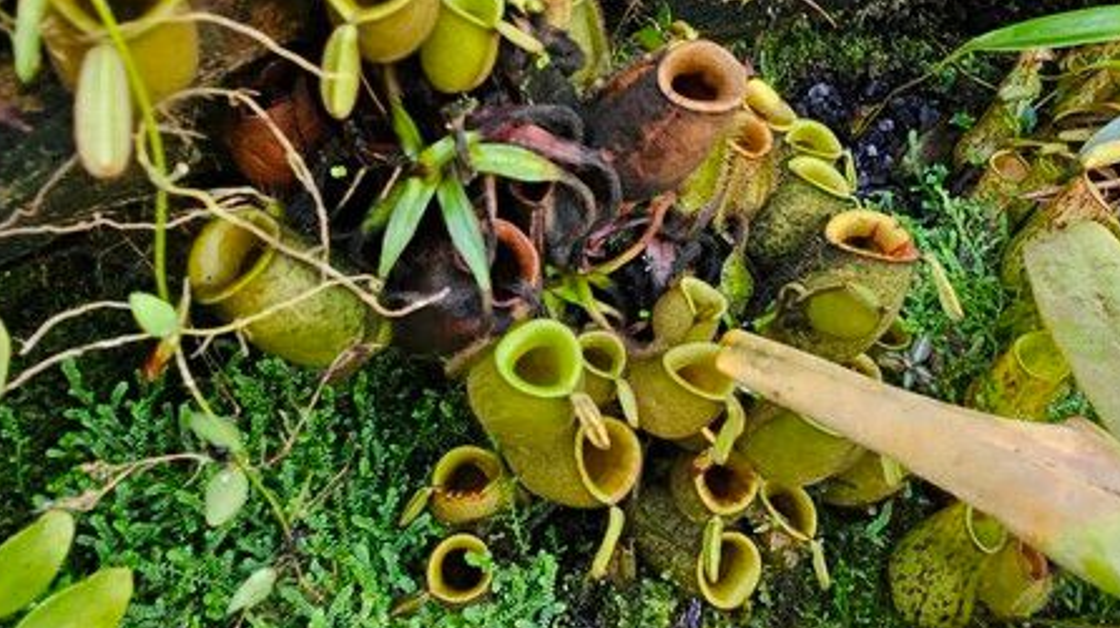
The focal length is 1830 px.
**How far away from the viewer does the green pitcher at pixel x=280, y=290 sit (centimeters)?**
57.4 cm.

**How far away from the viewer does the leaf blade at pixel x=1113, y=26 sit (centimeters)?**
78.7 cm.

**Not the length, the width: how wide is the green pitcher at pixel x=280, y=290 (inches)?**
1.4 in.

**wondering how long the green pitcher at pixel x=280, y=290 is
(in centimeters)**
6.7 cm.

